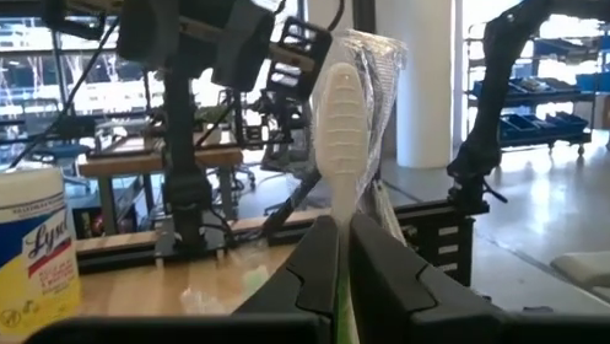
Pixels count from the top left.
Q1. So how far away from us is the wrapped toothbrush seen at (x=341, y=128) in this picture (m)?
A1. ~0.10 m

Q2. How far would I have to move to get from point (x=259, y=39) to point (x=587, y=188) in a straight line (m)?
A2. ~4.57 m

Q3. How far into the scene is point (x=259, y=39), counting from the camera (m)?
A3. ~0.26 m

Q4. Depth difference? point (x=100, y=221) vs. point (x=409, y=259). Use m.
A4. ~2.30 m

